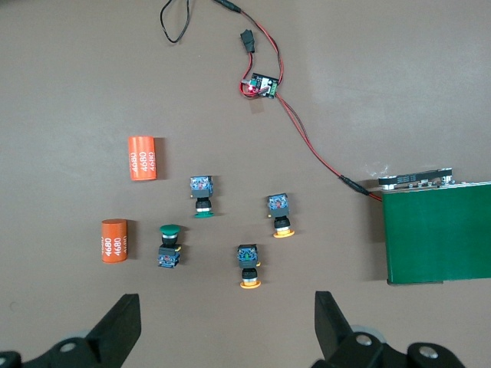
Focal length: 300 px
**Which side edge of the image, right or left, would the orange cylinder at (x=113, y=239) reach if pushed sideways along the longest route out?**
right

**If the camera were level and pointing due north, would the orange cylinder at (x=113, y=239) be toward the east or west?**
west

